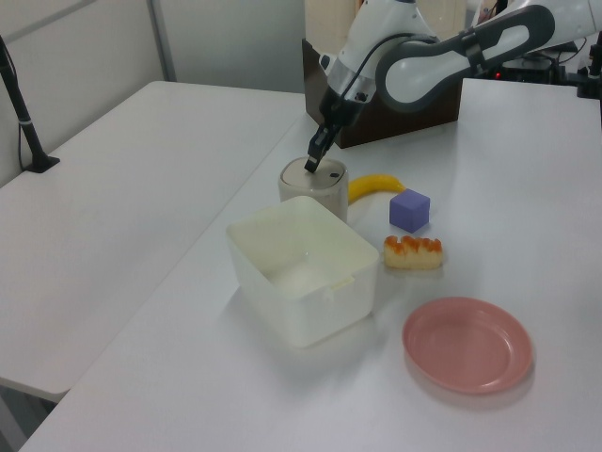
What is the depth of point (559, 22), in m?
0.81
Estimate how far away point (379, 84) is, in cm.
89.5
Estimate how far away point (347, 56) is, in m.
0.97
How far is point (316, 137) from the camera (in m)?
1.08
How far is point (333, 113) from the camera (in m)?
1.02
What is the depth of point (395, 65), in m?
0.86
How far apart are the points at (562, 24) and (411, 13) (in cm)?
22.7
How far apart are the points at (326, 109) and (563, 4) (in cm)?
40.6
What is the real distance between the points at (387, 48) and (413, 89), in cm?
12.0
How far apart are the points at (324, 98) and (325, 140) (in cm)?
7.7
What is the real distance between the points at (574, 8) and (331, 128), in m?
0.42
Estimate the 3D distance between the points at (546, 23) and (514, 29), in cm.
4.3
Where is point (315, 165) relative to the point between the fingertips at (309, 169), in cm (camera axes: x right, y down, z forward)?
1.1, -0.7, -1.7
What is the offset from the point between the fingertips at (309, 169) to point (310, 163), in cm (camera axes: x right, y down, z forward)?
0.1, -1.0, -2.4
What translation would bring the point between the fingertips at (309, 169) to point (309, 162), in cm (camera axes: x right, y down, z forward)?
0.0, -1.2, -2.4
